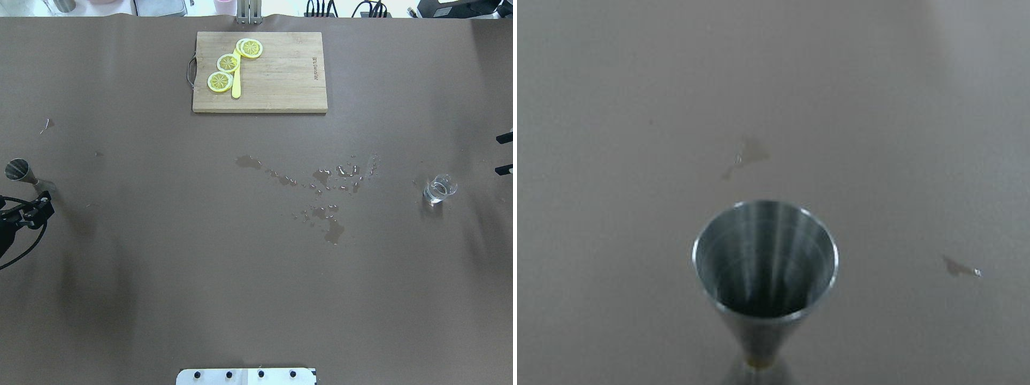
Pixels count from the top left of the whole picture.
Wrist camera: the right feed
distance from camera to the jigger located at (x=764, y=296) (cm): 23
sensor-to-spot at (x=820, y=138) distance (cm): 40
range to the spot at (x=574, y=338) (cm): 29
